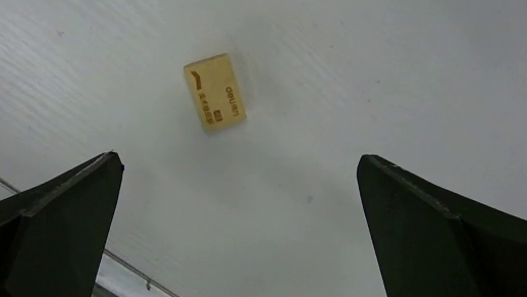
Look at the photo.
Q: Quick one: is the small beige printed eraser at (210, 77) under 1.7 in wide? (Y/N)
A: Y
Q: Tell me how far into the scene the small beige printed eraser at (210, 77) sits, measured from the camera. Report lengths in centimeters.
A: In camera coordinates, the small beige printed eraser at (210, 77) has a depth of 19 cm.
